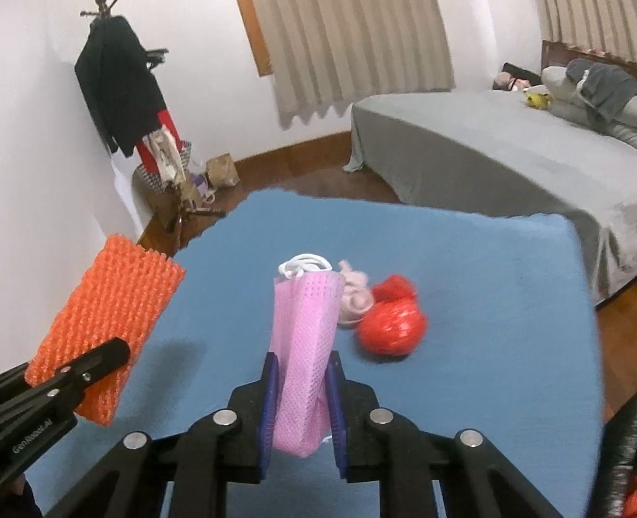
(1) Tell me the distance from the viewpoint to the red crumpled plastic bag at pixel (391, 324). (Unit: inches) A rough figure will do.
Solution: 9
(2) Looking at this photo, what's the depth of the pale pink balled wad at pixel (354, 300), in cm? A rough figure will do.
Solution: 26
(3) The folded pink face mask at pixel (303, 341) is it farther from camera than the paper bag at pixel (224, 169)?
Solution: No.
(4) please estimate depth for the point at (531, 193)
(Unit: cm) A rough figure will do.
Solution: 60
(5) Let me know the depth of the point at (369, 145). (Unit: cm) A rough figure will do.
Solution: 173
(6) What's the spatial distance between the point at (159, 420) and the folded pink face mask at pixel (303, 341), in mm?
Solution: 209
